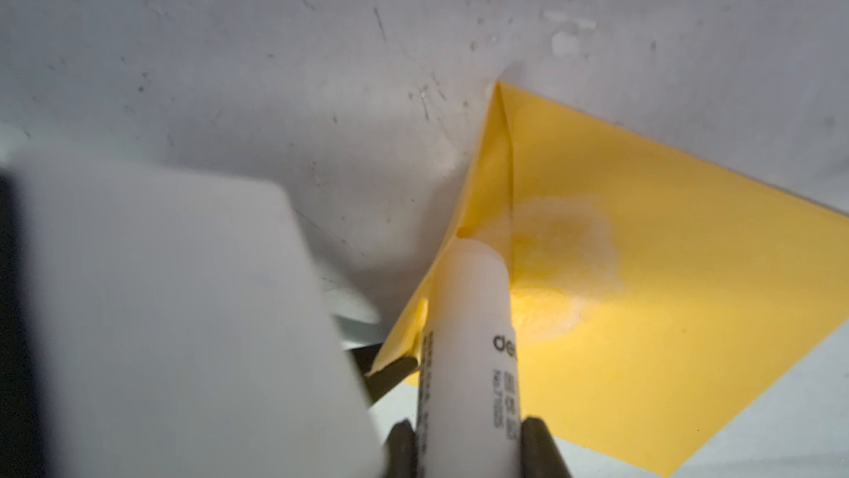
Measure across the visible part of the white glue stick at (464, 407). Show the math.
Physical size ≈ 2.3 cm
Edges: (418, 407), (519, 407)
Size in pixels = 519 − 418 = 101 px
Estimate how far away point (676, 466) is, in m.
0.16
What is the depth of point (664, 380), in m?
0.13
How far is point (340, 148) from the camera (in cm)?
10.6
